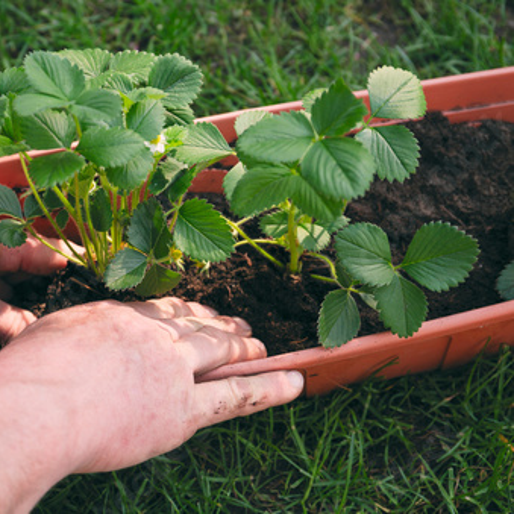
how far away is the green leaf at (440, 257) from the plant stem at (47, 214)
I need it in centimeters. Round it.
22 cm
distance from camera to the plant stem at (47, 214)? I need it in centimeters. Round it.
59 cm
What's the camera depth reading for the surface at (253, 5)? I need it in centimeters. Round it.
87 cm
What's the depth of the young seedling at (91, 159) in this frame? I need it in centimeters. Round it.
52 cm
in the picture how much farther away the surface at (379, 399) is than the surface at (52, 428)
I need it in centimeters. Round it.
15 cm
